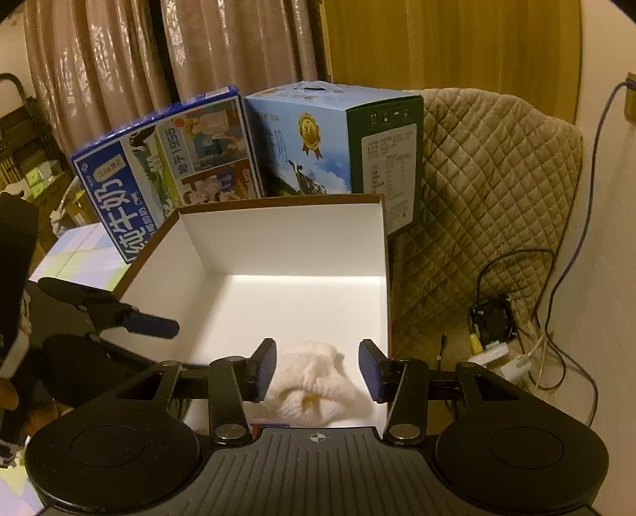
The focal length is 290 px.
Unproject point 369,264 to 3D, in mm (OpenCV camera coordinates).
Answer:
(63, -13, 358)

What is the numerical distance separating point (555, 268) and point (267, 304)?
2.127 feet

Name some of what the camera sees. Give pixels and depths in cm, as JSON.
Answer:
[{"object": "quilted cover", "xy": [489, 190], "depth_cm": 46.6}, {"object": "box", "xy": [286, 246], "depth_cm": 35.5}]

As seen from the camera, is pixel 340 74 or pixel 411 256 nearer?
pixel 340 74

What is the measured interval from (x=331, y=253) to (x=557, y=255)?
1.847ft

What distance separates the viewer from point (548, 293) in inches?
22.07

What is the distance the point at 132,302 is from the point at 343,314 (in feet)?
0.758

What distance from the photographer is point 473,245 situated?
1.753 ft

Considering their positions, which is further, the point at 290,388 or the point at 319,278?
the point at 319,278

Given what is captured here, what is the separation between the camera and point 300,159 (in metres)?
0.382

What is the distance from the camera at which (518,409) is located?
0.057m

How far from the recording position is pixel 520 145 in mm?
405

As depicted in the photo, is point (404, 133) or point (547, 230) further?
point (547, 230)

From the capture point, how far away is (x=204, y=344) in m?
0.327

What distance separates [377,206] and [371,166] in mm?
54

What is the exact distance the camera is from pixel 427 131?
41.7 cm

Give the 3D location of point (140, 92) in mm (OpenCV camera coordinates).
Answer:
(-875, -903, 1072)

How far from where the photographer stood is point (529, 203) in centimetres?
45.8
